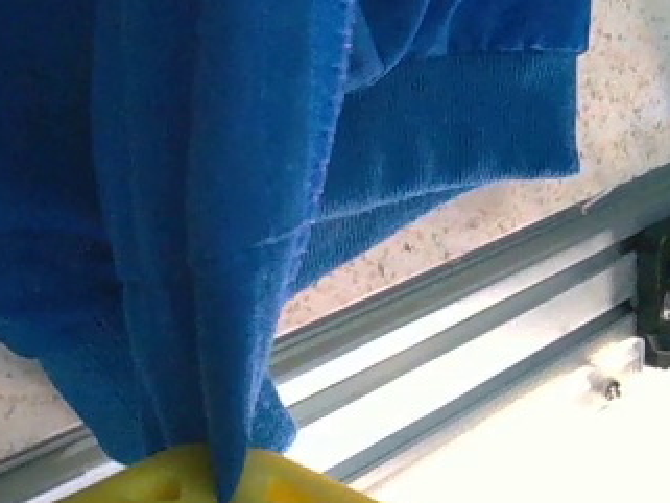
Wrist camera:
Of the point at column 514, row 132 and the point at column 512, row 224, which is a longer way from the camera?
The point at column 512, row 224

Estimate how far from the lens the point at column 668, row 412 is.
~17 in

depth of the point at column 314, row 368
~11 in

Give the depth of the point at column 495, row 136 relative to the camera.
~10 in

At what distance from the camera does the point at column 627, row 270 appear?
~15 in

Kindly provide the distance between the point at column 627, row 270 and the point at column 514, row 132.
~6 in

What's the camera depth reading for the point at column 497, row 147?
~11 in

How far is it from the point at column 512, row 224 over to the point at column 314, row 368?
~4 in

